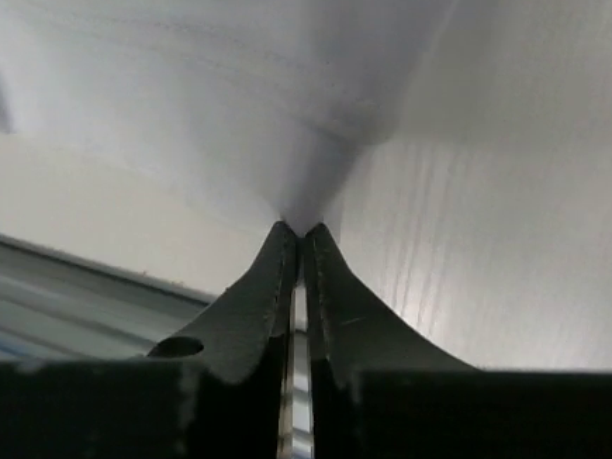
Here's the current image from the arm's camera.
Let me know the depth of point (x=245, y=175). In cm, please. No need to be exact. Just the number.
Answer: 18
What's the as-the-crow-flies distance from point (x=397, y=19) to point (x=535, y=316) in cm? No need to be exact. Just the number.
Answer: 9
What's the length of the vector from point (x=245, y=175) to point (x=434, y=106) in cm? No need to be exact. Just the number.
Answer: 6
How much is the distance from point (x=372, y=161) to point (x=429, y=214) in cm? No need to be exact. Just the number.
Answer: 2
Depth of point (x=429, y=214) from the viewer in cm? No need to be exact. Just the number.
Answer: 16
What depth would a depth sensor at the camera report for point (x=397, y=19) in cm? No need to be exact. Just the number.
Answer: 14
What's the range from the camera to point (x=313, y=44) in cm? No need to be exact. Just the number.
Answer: 15
